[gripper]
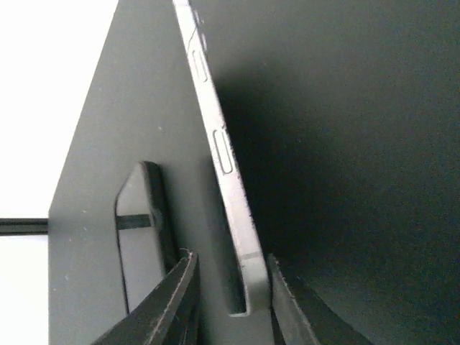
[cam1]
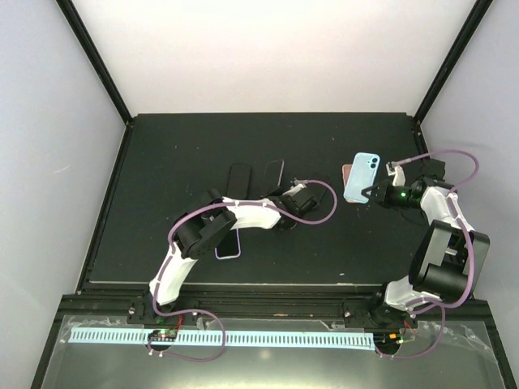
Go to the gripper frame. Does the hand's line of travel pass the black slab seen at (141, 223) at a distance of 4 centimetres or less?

no

